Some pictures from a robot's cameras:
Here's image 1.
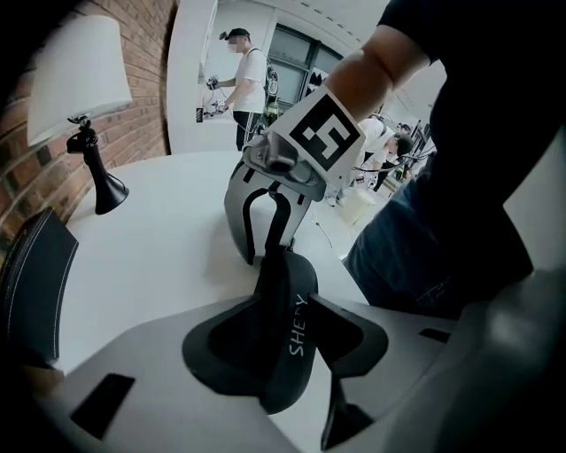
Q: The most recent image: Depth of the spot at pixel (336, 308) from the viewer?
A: I'd say 7.1 cm.
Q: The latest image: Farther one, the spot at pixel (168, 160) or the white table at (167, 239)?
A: Probably the spot at pixel (168, 160).
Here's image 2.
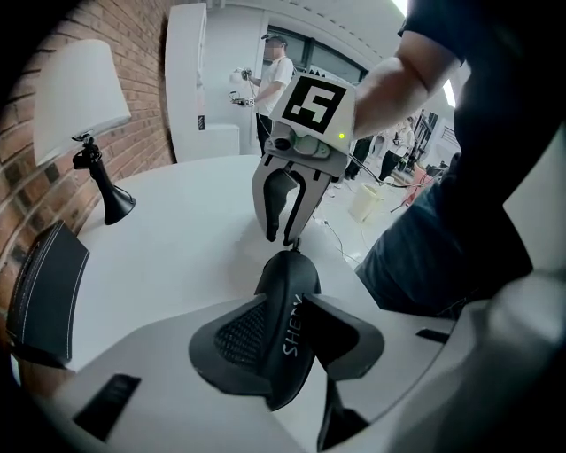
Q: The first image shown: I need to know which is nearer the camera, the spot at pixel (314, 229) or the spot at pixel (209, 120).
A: The spot at pixel (314, 229).
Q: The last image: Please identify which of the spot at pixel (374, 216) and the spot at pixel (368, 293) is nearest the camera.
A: The spot at pixel (368, 293), I think.
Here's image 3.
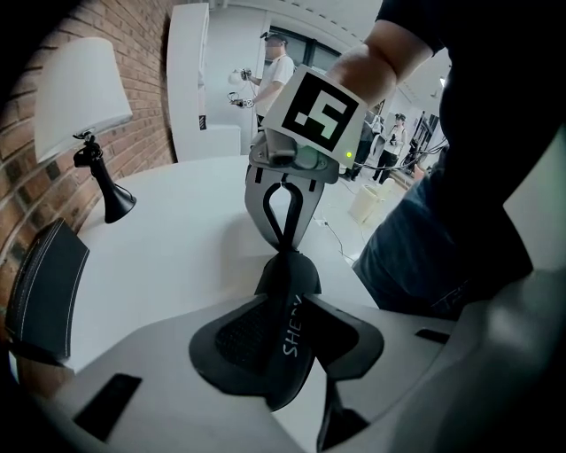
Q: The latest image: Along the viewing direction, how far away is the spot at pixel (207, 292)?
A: Somewhere near 14.5 cm.
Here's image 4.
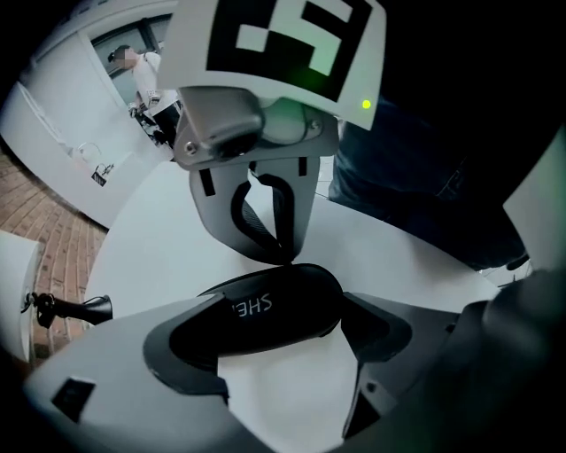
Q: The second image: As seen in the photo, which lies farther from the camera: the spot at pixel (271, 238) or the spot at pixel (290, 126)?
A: Farther: the spot at pixel (271, 238)
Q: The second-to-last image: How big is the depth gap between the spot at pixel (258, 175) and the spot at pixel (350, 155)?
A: My estimate is 3.0 cm.
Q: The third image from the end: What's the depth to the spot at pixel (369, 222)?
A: About 163.5 cm from the camera.
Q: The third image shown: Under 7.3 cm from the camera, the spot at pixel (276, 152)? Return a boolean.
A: false
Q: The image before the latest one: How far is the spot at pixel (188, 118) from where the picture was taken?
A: Its depth is about 80.4 cm.
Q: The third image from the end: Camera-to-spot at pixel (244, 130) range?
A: 197.9 cm from the camera.
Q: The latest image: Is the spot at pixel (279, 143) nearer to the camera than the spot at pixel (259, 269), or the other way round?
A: The spot at pixel (279, 143), by the look of it.
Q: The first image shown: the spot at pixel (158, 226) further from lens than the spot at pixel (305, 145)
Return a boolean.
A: true
